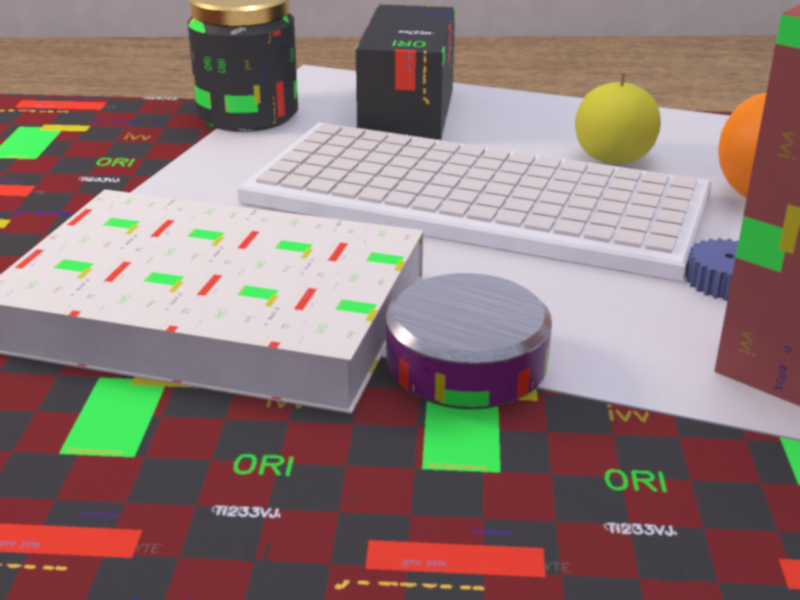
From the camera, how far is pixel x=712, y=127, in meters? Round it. 0.86m
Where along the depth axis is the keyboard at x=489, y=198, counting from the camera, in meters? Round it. 0.70m
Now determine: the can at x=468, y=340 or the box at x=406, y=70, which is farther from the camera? the box
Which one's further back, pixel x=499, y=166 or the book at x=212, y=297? pixel x=499, y=166
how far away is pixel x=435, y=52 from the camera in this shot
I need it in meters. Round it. 0.79m
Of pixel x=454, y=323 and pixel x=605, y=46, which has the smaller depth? pixel x=454, y=323
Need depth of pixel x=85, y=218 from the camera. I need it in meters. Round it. 0.64m
